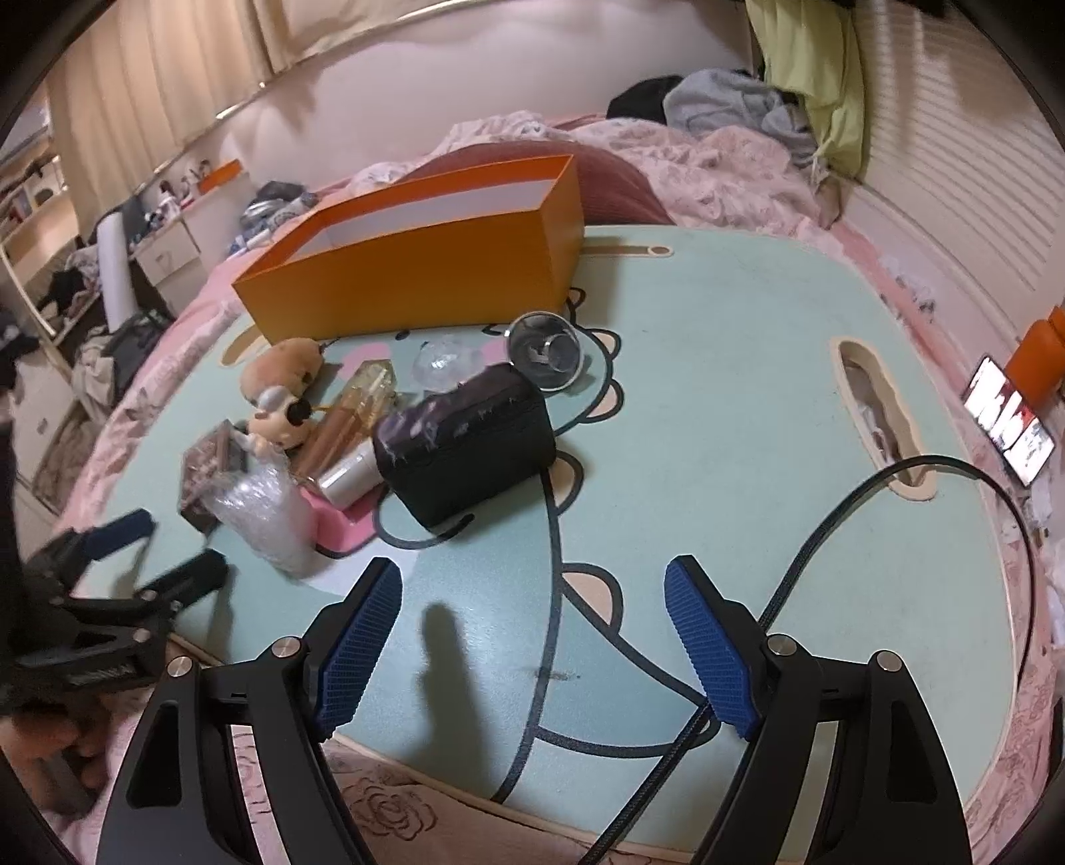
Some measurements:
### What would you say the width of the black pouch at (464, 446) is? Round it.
4cm.

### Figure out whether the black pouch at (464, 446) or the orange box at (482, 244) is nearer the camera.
The black pouch.

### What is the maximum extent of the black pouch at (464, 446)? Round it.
6cm.

